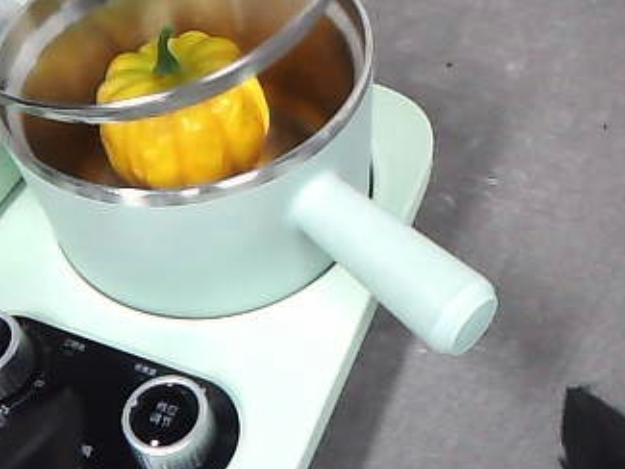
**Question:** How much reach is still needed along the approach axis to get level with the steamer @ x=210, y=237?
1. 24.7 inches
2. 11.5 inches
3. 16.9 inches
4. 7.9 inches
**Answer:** 4.

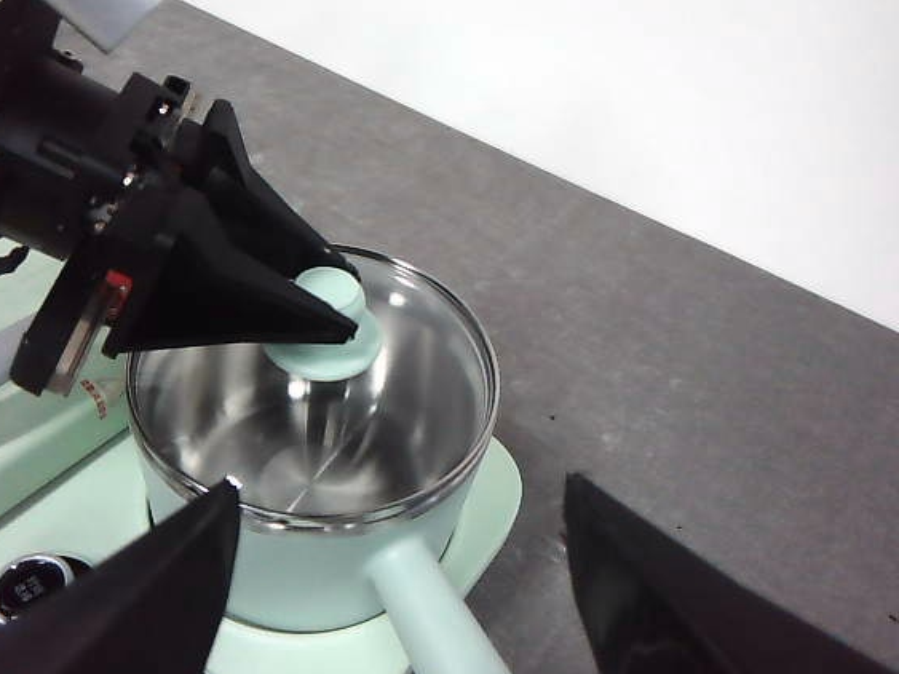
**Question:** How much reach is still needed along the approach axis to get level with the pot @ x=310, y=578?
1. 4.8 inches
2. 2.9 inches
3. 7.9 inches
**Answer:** 1.

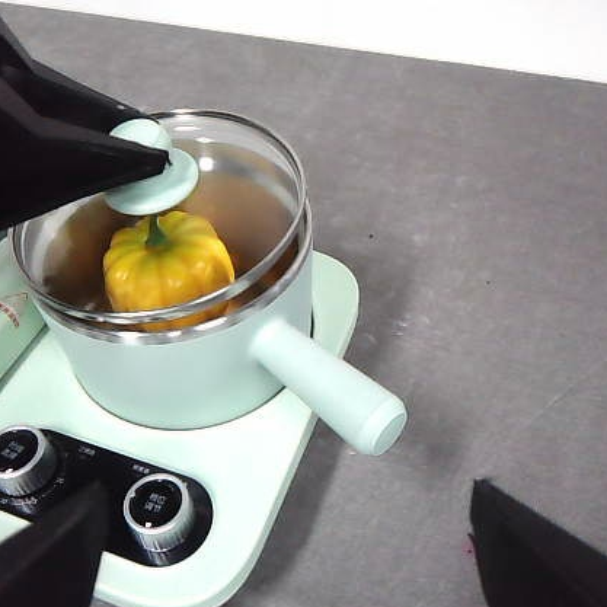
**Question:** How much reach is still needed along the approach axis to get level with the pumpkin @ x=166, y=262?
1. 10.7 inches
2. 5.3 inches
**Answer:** 1.

